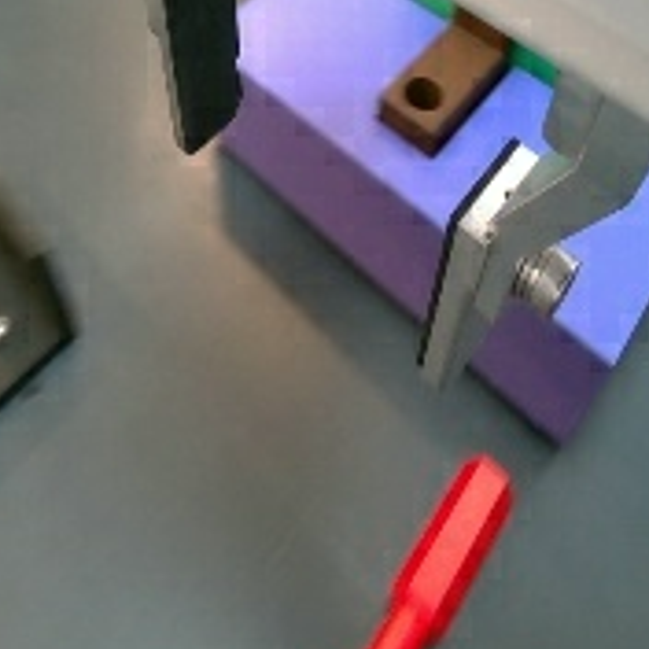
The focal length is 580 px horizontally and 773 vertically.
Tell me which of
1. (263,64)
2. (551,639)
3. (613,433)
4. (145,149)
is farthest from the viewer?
(145,149)

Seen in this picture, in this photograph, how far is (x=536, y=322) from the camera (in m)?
0.24

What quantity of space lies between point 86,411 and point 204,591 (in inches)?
3.43

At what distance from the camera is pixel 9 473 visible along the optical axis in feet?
0.80

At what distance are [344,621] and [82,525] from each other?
113 millimetres

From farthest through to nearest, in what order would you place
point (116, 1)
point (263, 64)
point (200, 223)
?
point (116, 1), point (200, 223), point (263, 64)

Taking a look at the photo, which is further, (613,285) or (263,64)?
(263,64)

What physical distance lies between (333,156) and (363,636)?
15.9 cm

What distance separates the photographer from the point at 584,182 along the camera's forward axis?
3.65 inches

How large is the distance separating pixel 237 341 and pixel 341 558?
9.4cm

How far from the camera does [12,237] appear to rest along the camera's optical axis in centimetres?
25.0

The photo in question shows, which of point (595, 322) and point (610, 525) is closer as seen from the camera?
point (595, 322)

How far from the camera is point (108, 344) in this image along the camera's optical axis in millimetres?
276

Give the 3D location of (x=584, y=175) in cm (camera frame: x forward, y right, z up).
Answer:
(9.2, 4.0, 1.7)

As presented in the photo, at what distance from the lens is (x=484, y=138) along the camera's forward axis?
274mm

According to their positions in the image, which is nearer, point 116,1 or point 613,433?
point 613,433

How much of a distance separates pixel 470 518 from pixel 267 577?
8.2 cm

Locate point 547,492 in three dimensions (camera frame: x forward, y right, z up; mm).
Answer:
(254, 96, -55)

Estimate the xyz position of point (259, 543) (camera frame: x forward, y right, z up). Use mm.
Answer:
(236, -27, -68)

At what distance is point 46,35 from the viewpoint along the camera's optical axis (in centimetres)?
38.8

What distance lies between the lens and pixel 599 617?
0.758ft

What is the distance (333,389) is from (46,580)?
13.8 cm

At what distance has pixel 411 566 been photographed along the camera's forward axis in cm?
22.1
